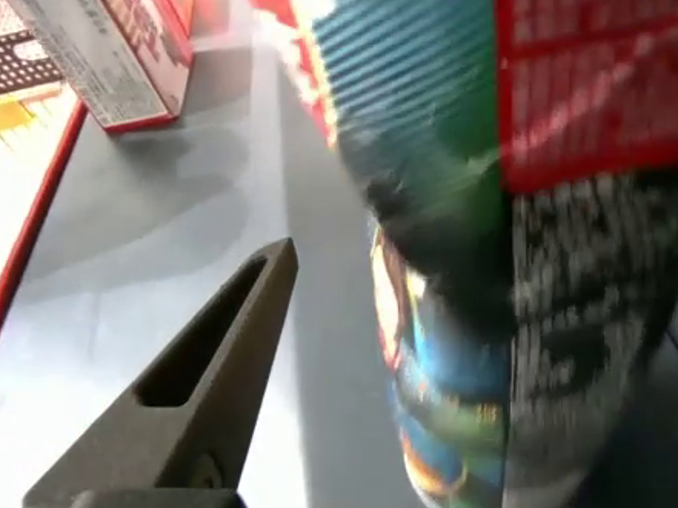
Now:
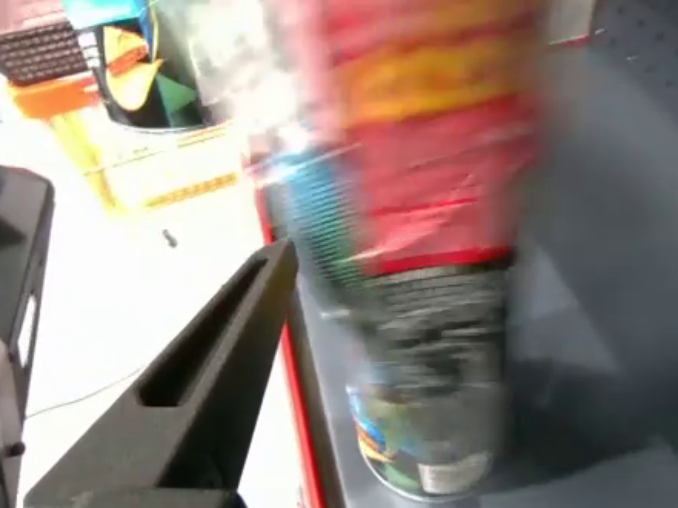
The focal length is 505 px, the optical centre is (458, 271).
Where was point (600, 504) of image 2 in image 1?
out of view
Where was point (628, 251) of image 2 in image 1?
hidden
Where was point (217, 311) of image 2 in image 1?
on the gripper
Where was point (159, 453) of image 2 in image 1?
on the gripper
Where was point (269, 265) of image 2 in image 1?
on the gripper
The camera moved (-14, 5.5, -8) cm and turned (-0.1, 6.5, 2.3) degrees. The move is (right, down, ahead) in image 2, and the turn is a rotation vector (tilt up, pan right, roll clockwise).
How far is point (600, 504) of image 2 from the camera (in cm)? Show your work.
Match in image 1: out of view, so can't triangulate
Estimated depth ≈ 21.1 cm
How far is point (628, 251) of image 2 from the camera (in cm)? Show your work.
Match in image 1: hidden, so can't triangulate
Estimated depth ≈ 29.6 cm
